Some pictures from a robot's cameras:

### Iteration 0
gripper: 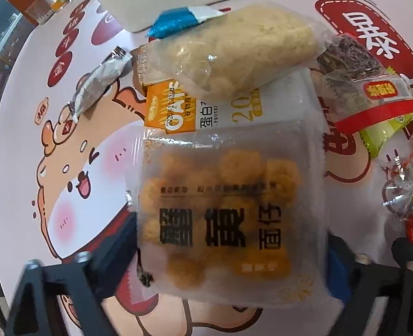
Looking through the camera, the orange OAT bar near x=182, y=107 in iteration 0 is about 12.2 cm away.
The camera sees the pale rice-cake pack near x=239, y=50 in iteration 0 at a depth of 9.0 cm.

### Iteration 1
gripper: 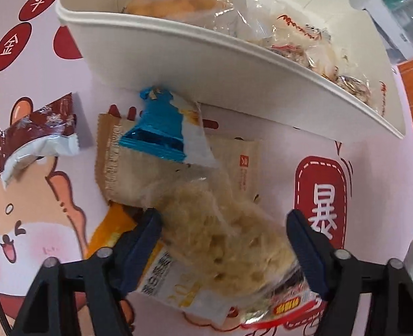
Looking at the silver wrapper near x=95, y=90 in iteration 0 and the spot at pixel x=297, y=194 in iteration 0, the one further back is the silver wrapper near x=95, y=90 in iteration 0.

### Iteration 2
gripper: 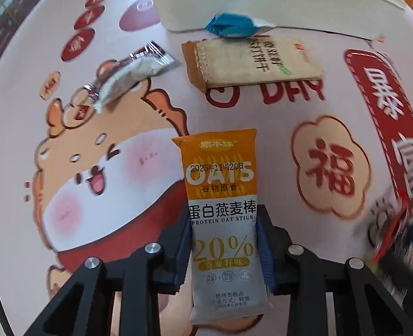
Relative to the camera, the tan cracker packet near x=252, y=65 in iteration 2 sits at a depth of 15.1 cm.
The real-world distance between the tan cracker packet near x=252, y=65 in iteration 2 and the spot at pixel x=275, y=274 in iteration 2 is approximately 15.2 cm.
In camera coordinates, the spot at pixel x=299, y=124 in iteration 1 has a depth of 17.4 cm.
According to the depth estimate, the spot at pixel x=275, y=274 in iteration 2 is 6.7 cm from the camera.
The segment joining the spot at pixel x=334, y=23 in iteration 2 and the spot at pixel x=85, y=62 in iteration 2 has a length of 29.2 cm.
